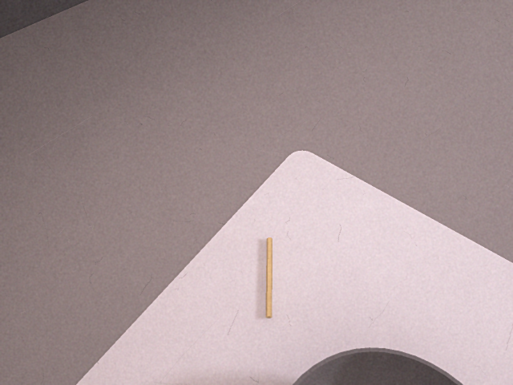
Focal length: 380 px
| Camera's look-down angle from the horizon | 56° |
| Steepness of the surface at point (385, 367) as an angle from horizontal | 64° |
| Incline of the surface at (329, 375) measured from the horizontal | 61° |
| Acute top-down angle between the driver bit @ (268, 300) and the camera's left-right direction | 88° |
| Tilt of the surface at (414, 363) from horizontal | 82° |
